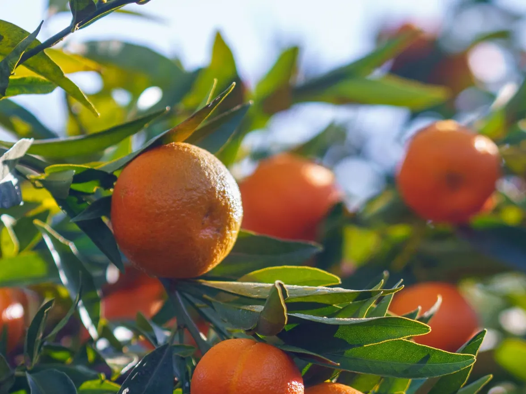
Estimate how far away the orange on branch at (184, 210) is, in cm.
134.7
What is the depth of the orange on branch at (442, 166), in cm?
152.8
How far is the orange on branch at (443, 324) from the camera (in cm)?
154.5
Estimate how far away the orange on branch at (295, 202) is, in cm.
155.9
